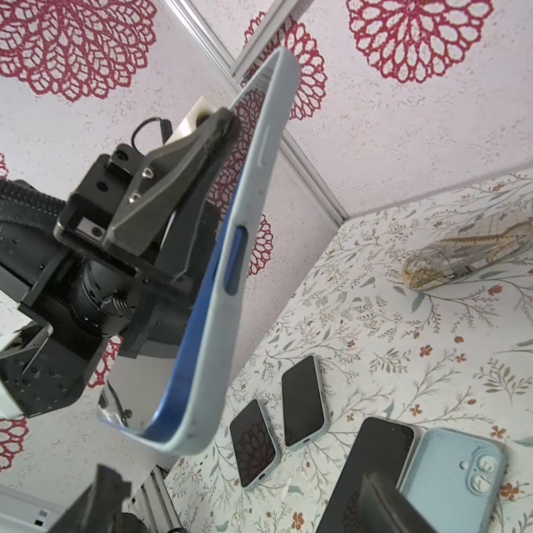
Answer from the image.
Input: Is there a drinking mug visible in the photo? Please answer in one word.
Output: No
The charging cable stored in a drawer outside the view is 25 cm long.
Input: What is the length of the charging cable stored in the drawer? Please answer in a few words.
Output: 25 cm
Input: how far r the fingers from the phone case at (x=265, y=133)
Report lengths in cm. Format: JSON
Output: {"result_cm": 10.6}
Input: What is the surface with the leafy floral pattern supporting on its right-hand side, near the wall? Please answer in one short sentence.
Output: A transparent, crinkled object with yellowish-brown parts is resting on the patterned surface.
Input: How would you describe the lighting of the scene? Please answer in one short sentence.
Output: The scene is brightly and fairly evenly lit.
